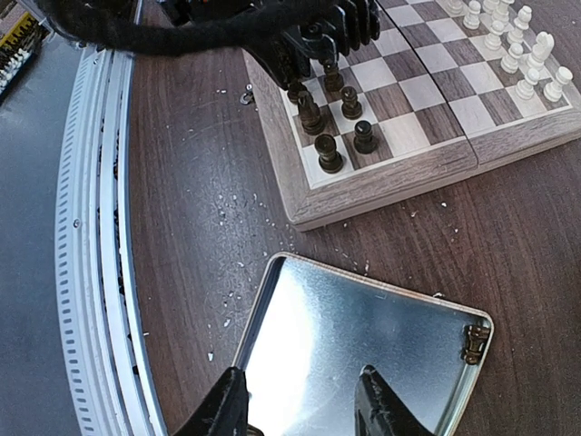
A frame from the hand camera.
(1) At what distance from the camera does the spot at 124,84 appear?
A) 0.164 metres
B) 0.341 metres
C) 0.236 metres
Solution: B
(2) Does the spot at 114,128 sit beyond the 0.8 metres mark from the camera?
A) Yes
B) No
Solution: B
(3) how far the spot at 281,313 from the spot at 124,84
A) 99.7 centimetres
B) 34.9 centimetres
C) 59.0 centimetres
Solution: B
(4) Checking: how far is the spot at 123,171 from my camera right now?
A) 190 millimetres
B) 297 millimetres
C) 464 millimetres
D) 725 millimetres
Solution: B
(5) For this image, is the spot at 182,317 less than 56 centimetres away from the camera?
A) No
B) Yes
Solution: B
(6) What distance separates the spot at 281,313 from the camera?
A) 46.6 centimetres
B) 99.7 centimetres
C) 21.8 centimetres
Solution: C
